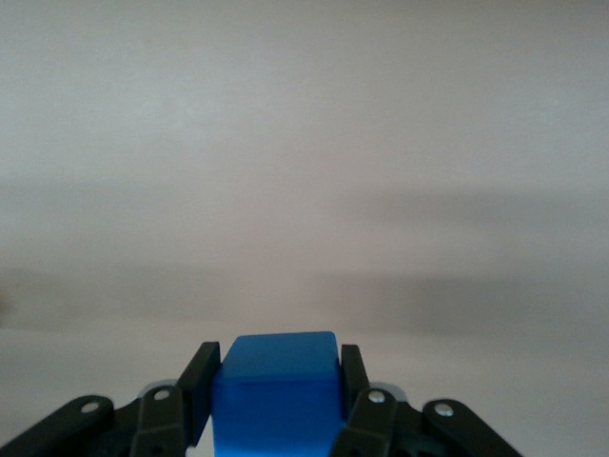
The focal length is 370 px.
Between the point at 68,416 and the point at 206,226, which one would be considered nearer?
the point at 68,416

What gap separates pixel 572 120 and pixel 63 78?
45.2 centimetres

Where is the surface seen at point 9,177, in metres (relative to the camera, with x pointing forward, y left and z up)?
(0.362, 0.295, 0.052)

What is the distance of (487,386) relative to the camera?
0.365 m

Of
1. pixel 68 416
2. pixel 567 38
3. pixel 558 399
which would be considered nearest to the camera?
pixel 68 416

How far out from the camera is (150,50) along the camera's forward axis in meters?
0.325

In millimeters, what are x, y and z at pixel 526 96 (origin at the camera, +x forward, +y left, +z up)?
(307, -185, 112)

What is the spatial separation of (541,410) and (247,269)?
0.326 m

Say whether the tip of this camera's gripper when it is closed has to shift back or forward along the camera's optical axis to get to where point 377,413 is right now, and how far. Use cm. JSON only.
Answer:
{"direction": "back", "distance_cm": 5.8}

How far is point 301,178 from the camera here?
0.338m

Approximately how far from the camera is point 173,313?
379 mm

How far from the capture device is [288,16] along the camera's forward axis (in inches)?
12.17

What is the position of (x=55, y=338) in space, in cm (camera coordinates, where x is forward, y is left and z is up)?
(39.8, 27.4, -11.8)

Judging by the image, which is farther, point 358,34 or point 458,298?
point 458,298

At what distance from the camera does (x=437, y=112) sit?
31.6cm

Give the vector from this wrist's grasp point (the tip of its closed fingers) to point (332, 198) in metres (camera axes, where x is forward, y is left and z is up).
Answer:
(0.175, -0.034, 0.089)

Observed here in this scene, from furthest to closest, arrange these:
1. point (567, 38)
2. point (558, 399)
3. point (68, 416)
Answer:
point (558, 399) > point (567, 38) > point (68, 416)

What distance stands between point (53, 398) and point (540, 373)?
523 millimetres

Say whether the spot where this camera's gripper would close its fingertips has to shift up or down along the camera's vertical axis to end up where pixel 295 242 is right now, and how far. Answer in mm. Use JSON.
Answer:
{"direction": "up", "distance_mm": 48}

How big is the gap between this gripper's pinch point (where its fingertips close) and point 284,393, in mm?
28

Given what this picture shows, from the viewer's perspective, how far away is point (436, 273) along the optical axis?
1.133 feet

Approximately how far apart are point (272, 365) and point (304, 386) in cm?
1.8

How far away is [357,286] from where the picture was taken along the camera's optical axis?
0.355 m

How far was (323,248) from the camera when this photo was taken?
35.0 centimetres

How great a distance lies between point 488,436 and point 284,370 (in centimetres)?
7.3

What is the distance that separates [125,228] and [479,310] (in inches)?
13.93

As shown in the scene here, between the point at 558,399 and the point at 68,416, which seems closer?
the point at 68,416
